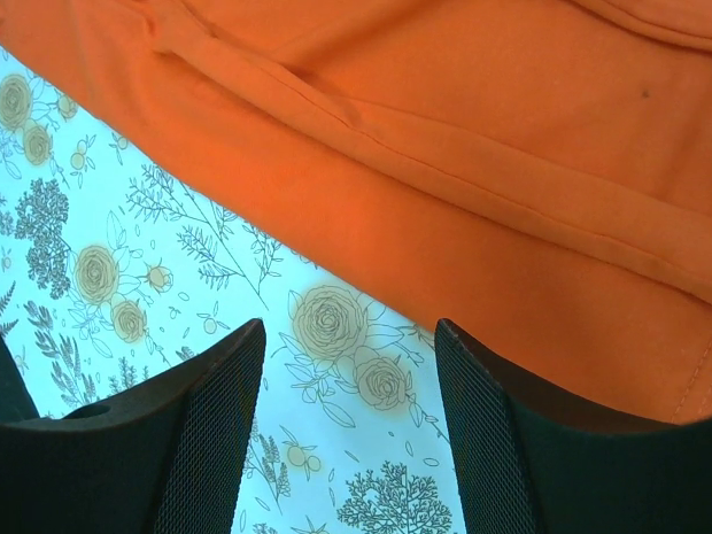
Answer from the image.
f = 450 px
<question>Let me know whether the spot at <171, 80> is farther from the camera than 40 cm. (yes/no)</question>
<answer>no</answer>
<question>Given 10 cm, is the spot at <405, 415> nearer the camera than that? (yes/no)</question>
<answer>no</answer>
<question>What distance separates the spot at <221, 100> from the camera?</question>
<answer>25.4 cm</answer>
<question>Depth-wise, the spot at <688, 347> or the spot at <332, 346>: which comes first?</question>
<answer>the spot at <688, 347></answer>
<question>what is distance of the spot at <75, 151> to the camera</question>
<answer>30.1 cm</answer>
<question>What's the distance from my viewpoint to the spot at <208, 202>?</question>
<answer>26.3 cm</answer>
